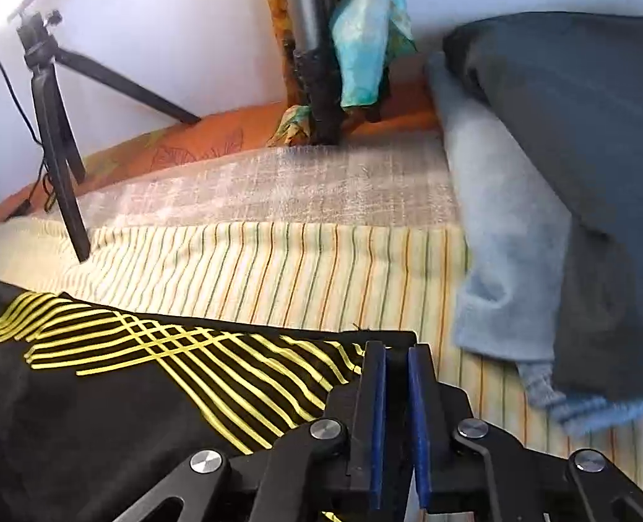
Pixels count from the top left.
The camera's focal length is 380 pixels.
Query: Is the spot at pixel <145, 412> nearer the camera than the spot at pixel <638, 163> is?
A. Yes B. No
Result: B. No
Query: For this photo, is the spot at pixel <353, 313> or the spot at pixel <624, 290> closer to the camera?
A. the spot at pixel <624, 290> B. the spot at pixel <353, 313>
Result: A. the spot at pixel <624, 290>
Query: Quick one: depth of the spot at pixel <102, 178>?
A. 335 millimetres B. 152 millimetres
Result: A. 335 millimetres
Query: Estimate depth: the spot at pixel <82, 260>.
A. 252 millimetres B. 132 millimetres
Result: A. 252 millimetres
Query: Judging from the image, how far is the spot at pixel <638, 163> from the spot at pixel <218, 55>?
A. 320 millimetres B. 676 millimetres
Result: A. 320 millimetres
